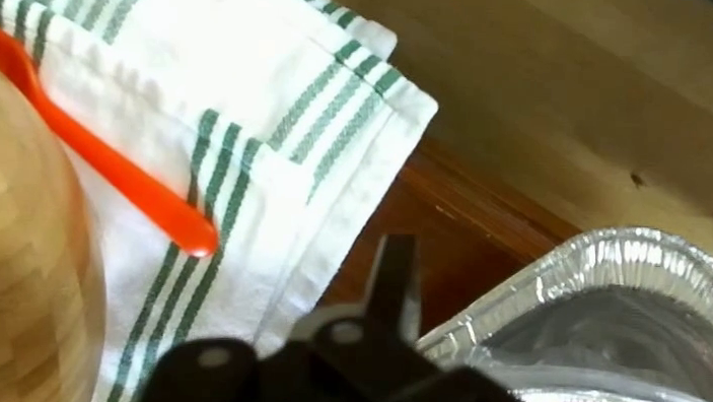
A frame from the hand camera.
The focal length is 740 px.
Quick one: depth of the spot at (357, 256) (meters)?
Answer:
around 0.357 m
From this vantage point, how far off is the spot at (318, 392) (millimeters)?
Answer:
around 115 mm
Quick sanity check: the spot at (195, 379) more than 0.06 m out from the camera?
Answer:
yes
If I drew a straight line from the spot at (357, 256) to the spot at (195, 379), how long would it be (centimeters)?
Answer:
around 25.0 cm
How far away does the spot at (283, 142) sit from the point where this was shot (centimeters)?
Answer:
around 33.7 cm
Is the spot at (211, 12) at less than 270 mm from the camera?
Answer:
no
